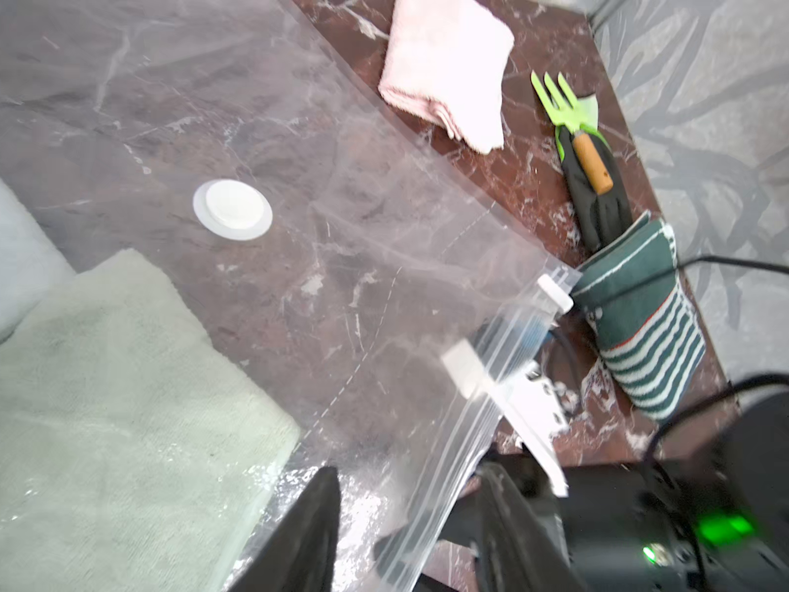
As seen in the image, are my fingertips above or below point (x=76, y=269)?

below

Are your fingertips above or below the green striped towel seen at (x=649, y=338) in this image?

below

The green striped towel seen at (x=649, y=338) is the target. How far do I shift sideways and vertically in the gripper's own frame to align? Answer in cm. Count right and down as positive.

[28.3, 13.1]

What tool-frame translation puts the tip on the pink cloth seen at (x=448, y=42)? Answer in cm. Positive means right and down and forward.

[4.6, -15.7, 39.2]

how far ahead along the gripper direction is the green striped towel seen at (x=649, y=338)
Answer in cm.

26.2

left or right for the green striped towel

right

